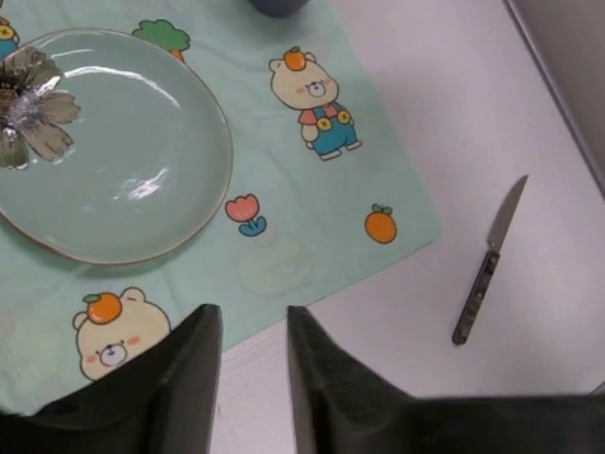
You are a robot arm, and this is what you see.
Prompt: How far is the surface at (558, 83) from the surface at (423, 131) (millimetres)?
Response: 274 millimetres

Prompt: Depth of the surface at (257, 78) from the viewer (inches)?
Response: 19.0 inches

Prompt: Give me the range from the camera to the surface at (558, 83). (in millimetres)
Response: 703 millimetres

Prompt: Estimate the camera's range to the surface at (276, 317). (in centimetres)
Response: 42.2 centimetres

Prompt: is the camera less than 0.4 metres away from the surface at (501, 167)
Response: No

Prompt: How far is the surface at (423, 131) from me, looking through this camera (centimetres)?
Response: 55.5 centimetres

